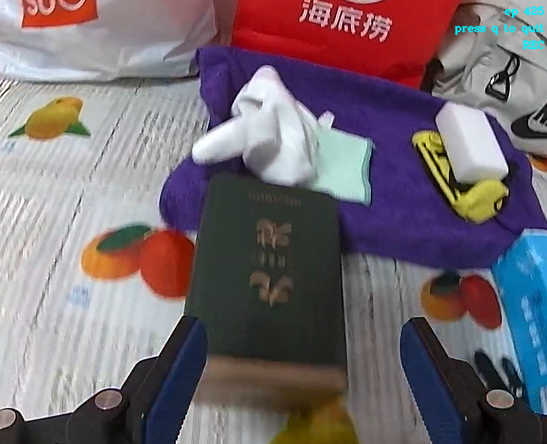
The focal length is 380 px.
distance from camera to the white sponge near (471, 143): 12 in.
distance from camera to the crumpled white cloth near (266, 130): 10 in.
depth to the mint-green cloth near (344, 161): 13 in.
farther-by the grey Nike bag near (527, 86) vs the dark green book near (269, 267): 7 in.
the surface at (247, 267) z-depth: 7 in.
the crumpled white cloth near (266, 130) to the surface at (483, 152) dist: 8 in.
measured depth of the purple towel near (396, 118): 16 in.
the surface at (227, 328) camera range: 6 in.
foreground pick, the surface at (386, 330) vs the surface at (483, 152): The surface at (386, 330).
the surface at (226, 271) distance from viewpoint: 7 in.
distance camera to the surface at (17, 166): 11 in.
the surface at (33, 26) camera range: 10 in.
